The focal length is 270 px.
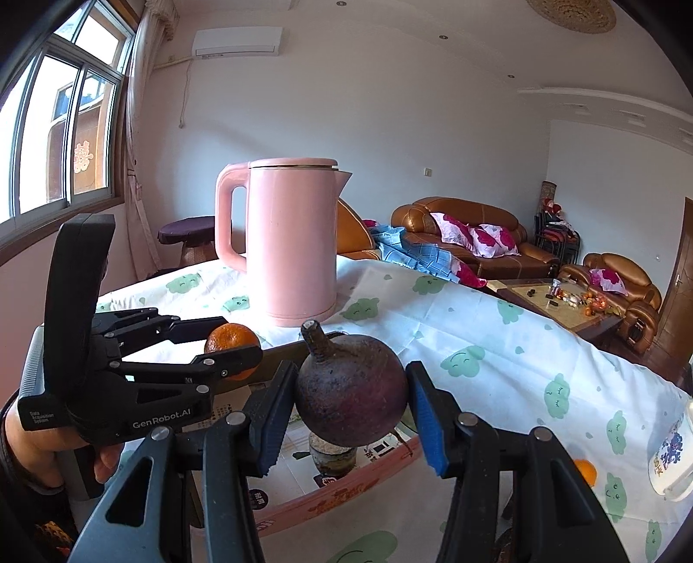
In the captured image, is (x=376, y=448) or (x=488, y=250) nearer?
(x=376, y=448)

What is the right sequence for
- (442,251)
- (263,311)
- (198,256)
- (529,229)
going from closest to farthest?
(263,311) < (442,251) < (198,256) < (529,229)

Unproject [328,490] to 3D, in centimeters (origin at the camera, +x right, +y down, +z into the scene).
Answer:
(-1.3, 12.0, 13.3)

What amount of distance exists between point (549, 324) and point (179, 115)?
8.916ft

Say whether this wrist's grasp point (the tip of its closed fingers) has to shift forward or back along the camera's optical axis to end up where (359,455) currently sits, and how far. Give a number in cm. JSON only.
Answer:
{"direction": "forward", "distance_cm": 6.7}

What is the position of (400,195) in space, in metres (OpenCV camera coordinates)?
(0.534, -1.085, 2.629)

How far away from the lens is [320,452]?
0.163m

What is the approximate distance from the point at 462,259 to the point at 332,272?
191.8cm

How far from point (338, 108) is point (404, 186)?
107.2cm

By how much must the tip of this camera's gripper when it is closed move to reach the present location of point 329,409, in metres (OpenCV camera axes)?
(-0.008, 0.003, -0.040)

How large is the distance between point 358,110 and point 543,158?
327.8 centimetres

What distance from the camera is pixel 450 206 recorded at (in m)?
2.587

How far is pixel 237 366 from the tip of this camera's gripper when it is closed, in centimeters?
8.4

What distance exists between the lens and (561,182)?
2945 mm

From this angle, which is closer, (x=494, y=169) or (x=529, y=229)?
(x=494, y=169)

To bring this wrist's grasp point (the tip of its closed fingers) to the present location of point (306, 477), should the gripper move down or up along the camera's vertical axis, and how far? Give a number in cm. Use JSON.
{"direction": "down", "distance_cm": 10.4}

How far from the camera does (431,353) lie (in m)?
0.338

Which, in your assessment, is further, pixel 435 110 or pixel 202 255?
pixel 435 110

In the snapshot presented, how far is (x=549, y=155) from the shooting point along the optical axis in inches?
119.21

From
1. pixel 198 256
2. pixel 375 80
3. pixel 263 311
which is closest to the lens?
pixel 263 311

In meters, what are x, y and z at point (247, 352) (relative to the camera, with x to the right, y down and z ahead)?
(-0.071, 0.038, 0.174)

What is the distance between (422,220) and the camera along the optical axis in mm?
2394

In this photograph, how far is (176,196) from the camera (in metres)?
1.877

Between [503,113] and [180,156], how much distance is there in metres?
3.851

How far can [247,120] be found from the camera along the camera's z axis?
1.821 m

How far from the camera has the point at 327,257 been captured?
0.360m

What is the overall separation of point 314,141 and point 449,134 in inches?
61.51
